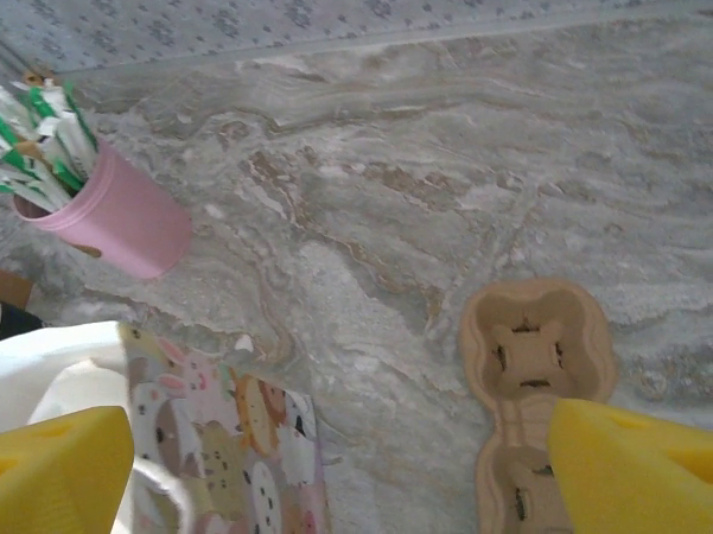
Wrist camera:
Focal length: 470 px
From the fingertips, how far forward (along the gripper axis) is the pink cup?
Along the gripper's pointing direction, the pink cup lies ahead of the fingertips by 14.8 inches.

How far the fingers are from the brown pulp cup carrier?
Measured at the fingertips, my distance to the brown pulp cup carrier is 13.3 inches.

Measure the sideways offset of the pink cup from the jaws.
In the left-right direction, the pink cup is displaced from the claw by 8.5 inches left.

